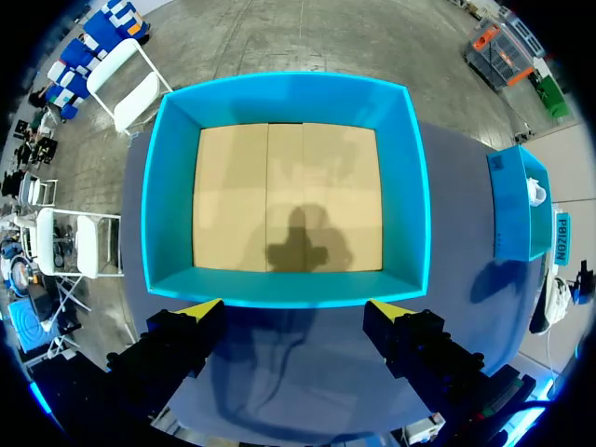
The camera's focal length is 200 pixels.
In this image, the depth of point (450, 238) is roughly 35 centimeters.
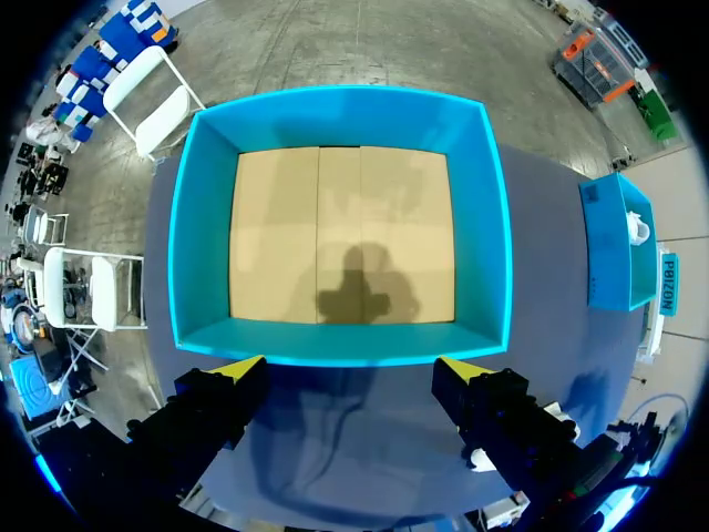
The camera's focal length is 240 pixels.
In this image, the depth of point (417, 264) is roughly 34 centimeters.
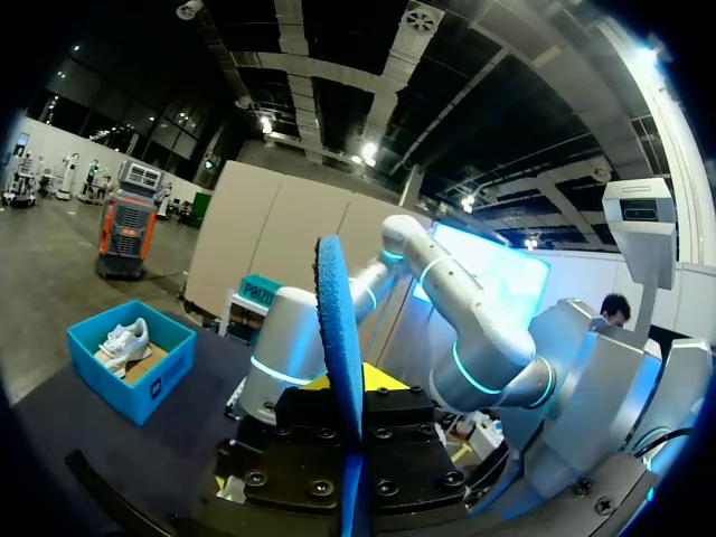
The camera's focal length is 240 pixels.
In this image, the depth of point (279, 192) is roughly 225 centimeters.
